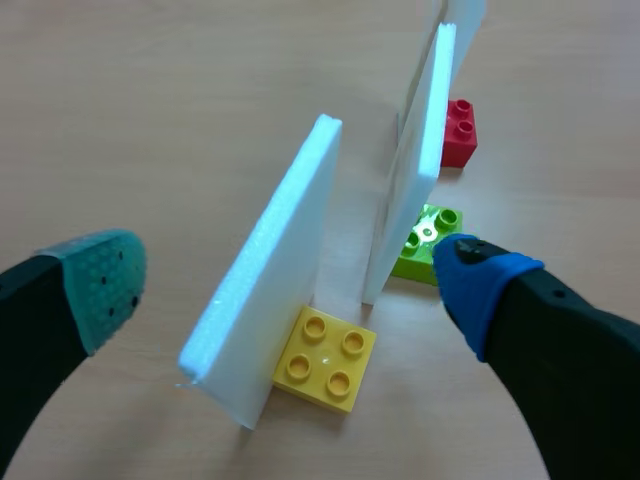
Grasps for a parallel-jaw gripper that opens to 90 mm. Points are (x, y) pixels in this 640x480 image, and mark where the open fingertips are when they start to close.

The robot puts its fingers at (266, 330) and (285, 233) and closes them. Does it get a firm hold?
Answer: No

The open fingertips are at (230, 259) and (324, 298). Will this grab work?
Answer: Yes

